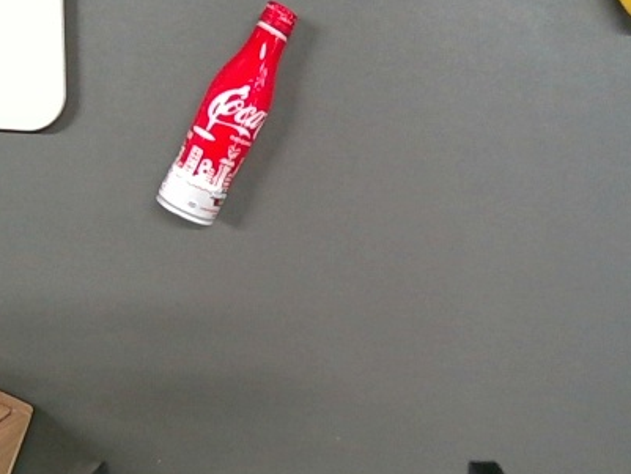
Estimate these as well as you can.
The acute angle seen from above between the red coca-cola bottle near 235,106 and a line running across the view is 61 degrees.
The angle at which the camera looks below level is 81 degrees.
